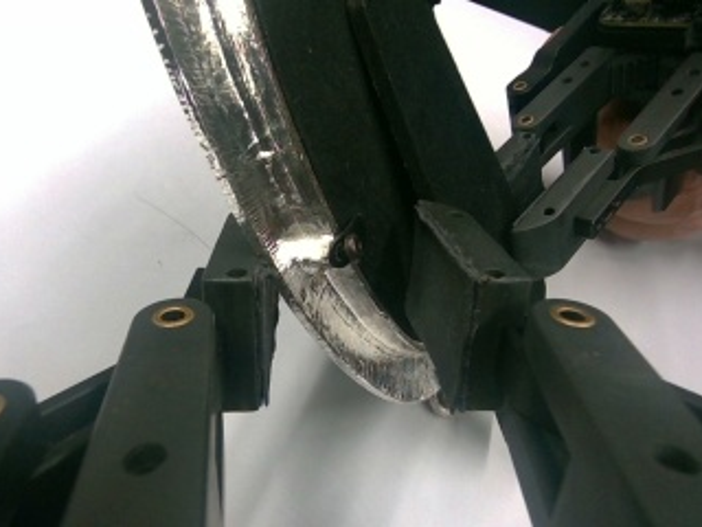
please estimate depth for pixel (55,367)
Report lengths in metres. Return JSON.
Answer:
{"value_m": 0.129}
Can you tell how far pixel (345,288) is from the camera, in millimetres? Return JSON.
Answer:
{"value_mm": 95}
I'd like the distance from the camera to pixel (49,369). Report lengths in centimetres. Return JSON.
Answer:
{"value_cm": 12.8}
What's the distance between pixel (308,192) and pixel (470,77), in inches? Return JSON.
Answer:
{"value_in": 11.6}
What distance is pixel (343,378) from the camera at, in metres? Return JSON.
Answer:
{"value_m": 0.155}
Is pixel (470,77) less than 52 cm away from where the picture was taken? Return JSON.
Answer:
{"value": true}
